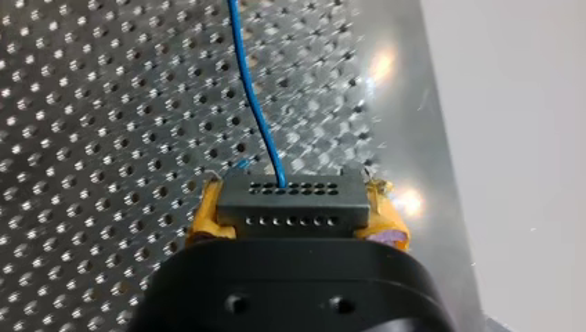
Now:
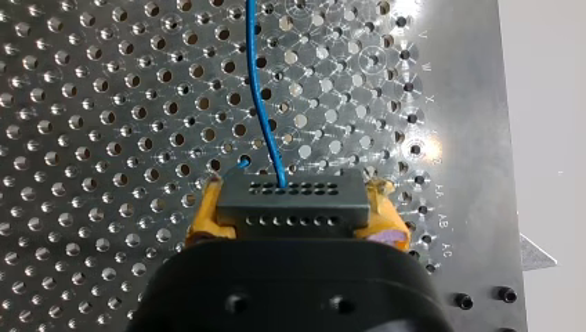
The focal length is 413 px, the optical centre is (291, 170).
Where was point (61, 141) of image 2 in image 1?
[67, 256]
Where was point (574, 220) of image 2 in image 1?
[533, 296]
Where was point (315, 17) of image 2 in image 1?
[290, 135]
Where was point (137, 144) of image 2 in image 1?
[136, 254]
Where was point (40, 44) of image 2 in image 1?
[50, 171]
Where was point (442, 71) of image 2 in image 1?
[401, 173]
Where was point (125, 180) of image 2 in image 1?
[125, 287]
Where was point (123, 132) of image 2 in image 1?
[124, 243]
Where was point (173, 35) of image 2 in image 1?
[168, 157]
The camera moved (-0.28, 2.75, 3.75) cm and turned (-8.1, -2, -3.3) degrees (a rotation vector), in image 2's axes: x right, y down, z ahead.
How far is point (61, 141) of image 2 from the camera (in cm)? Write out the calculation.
Match in image 1: (67, 256)
Lens distortion: small
Corrected for the turn = (67, 256) rotated by (8.1, 2, 3.3) degrees = (86, 183)
Shift in y = 183 - 141 = 42 px
Pixels from centre = 183 - 170 = 13 px
Depth = (focal length * move down - pixels from centre * move ahead) / shift = (413 * 2.75 - 13 * 3.75) / 42 = (1135.75 - 48.75) / 42 = 1087 / 42 = 25.9 cm
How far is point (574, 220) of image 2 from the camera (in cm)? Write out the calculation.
Match in image 1: (533, 296)
Lens distortion: small
Corrected for the turn = (533, 296) rotated by (8.1, 2, 3.3) degrees = (538, 250)
Shift in x = 538 - 574 = -36 px
Pixels from centre = 538 - 291 = 247 px
Depth = (focal length * move right - pixels from centre * move ahead) / shift = (413 * (-0.28) - 247 * 3.75) / (-36) = (-115.64 - 926.25) / (-36) = -1041.89 / (-36) = 28.9 cm
